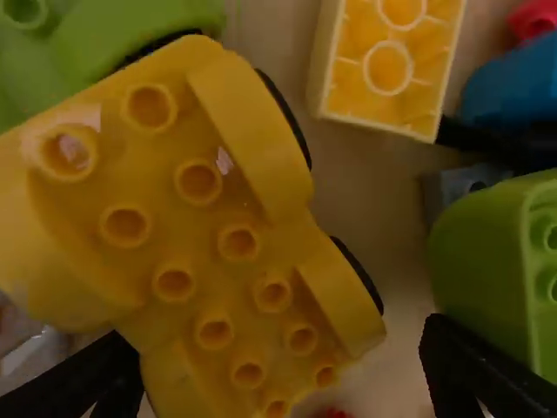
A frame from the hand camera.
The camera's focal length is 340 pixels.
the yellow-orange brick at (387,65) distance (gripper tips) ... 8 cm
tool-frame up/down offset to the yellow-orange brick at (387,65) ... up: 7 cm
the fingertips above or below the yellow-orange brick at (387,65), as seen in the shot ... below
